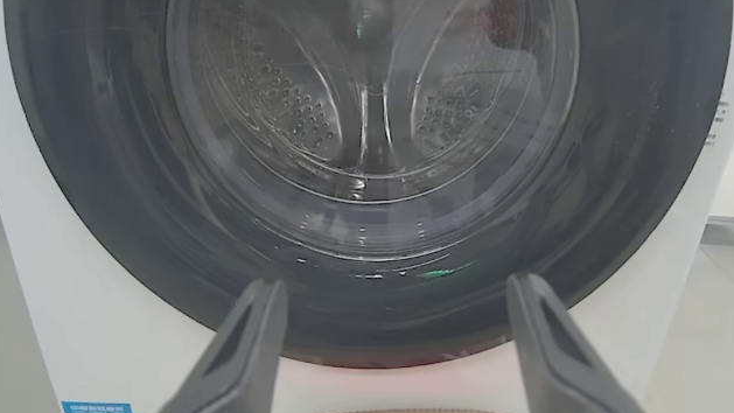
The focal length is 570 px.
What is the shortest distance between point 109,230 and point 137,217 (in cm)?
1.9

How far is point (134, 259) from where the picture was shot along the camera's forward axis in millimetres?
390

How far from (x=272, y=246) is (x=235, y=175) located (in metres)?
0.058

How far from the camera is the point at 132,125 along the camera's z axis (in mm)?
366

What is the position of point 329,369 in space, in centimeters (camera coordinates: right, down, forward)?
(-3.1, 14.0, 49.7)

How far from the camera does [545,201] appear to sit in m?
0.405

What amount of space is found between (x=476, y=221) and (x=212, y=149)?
0.646 feet

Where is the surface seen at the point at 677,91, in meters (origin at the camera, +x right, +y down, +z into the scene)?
(0.188, -0.070, 0.336)

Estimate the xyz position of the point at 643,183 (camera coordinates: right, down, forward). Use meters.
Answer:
(0.180, -0.015, 0.363)

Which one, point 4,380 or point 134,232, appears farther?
point 4,380

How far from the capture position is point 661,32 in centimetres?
33.0

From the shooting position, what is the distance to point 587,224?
38.6 cm

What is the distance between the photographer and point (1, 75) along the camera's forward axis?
0.359 metres

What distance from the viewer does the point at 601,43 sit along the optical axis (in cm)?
35.6

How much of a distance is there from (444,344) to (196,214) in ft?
0.666

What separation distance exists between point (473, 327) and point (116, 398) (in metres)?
0.321

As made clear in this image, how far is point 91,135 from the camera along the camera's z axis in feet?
1.159

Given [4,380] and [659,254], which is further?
[4,380]

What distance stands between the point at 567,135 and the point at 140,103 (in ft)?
0.938

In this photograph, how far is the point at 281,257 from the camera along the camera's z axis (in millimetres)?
423
